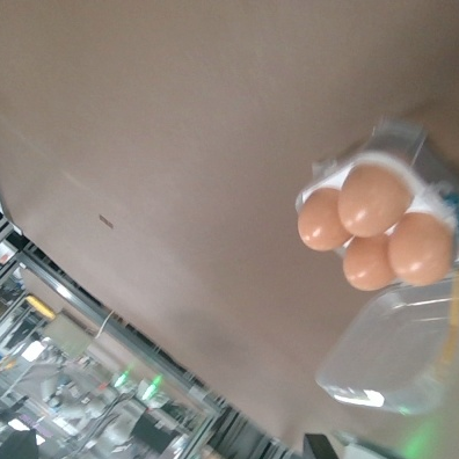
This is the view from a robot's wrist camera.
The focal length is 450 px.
What's the actual width across the brown egg at (376, 196), in inches?
1.5 in
What's the depth to the brown egg at (376, 196), in inches?
10.1 in
